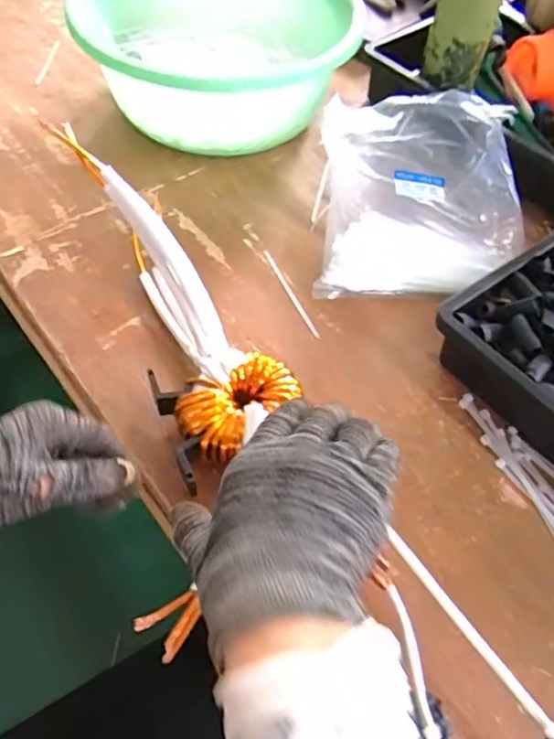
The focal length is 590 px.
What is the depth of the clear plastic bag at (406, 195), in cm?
59.8
